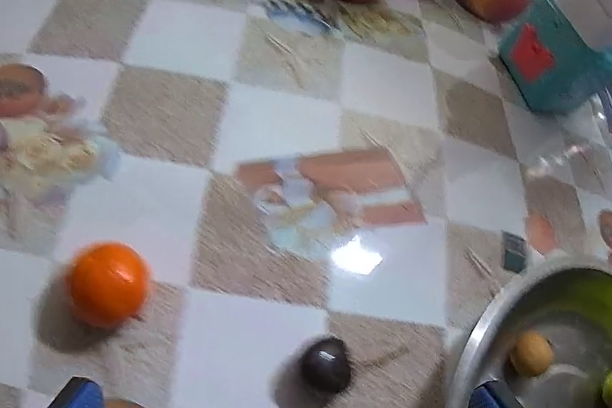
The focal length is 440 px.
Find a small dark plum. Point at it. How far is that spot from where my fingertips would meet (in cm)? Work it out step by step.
Where the fingertips would meet: at (281, 366), depth ~ 13.1 cm
Small dark plum: at (325, 364), depth ~ 18.0 cm
Forward = object depth - fingertip depth = 18.0 - 13.1 = 4.9 cm
Right of the fingertips ~ 1.8 cm
Down from the fingertips ~ 1.3 cm
Distance = sqrt(forward**2 + right**2 + down**2) = sqrt(4.9**2 + 1.8**2 + 1.3**2) = 5.4 cm
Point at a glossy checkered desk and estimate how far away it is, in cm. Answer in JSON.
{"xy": [247, 93], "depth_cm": 24.2}
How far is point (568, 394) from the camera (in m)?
0.225
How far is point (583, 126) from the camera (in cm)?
32.0
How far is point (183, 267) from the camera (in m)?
0.201
